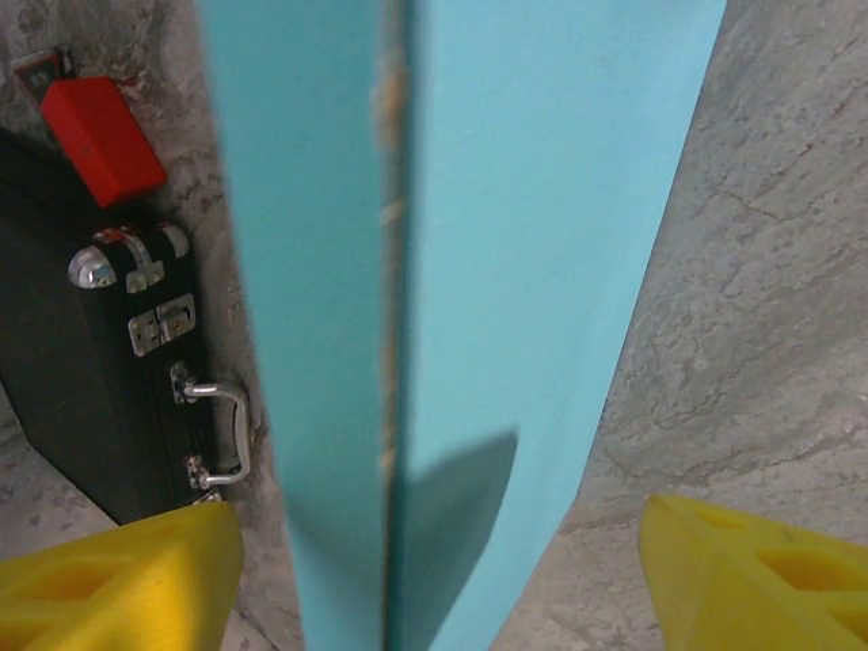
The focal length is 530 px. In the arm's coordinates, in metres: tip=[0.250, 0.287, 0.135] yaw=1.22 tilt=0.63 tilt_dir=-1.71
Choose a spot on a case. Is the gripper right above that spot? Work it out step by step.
Case: at (82, 393)
Going straight down, the gripper lands at: (441, 526)
Offset right in the image ≈ -0.305 m
Offset up in the image ≈ -0.134 m, after correcting for the viewing angle (in raw pixels, the point is above the landing spot)
Image right, in the arm's axes = (cos(yaw), sin(yaw)) = (cos(1.22), sin(1.22)) = (0.344, 0.939)
Image up, in the arm's axes = (-sin(yaw), cos(yaw)) = (-0.939, 0.344)
Move = offset right × image right + offset up × image up = -0.305 × (0.344, 0.939) + (-0.134) × (-0.939, 0.344) = (0.021, -0.332) m
Goal = tip + move = (0.250, 0.287) + (0.021, -0.332) = (0.271, -0.045) m
Length of the move = √(0.021² + (-0.332)²) = 0.333 m
Lined up (within 0.02 m)? 0.333 ≥ 0.02, so no
